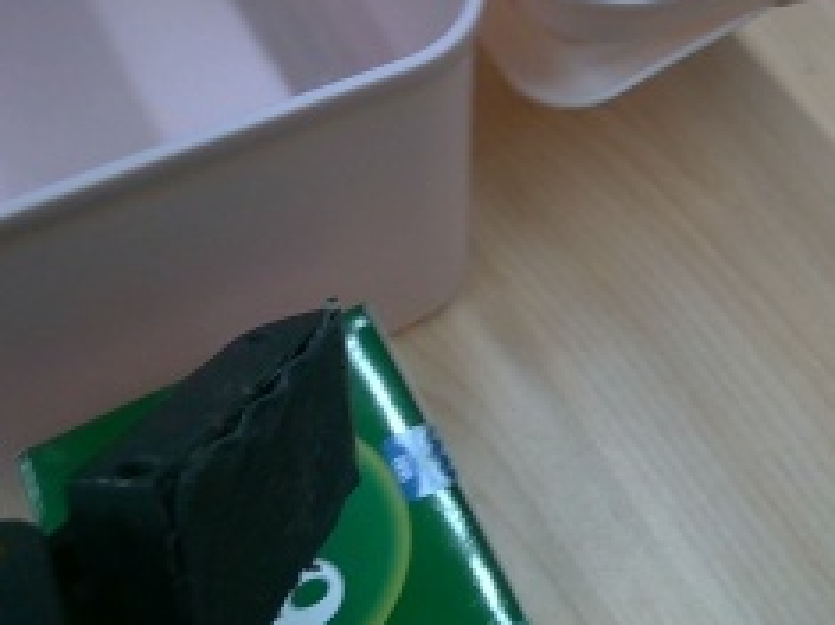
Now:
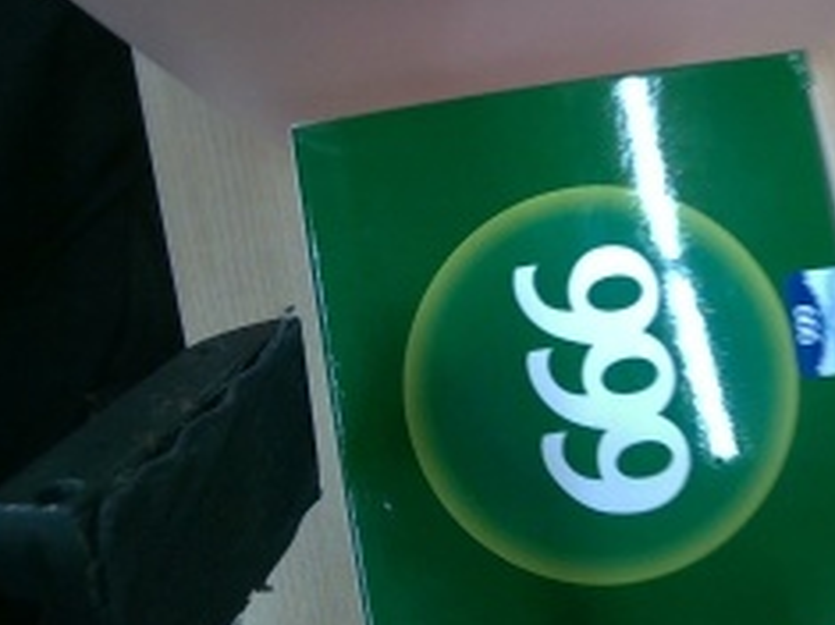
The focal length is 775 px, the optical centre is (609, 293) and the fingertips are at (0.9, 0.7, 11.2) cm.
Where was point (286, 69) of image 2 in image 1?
[6, 424]
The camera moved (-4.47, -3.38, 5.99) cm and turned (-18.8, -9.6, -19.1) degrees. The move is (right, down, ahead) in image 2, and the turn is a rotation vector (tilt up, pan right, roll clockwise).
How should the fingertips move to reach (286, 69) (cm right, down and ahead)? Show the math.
Same point in image 1: (6, 424)
Lens distortion: too large to triangulate
Depth ≈ 13.4 cm
Right of the camera = (x − centre x) × depth / focal length = (286 − 609) × 13.4 / 775 = -5.6 cm
Down from the camera = (y − centre y) × depth / focal length = (69 − 293) × 13.4 / 775 = -3.9 cm
From the fingertips = (right, down, depth) − fingertips = (-5.6, -3.9, 13.4) − (0.9, 0.7, 11.2) = (-6.5, -4.6, 2.2) cm
If I closed now, would that point be between the fingertips? no
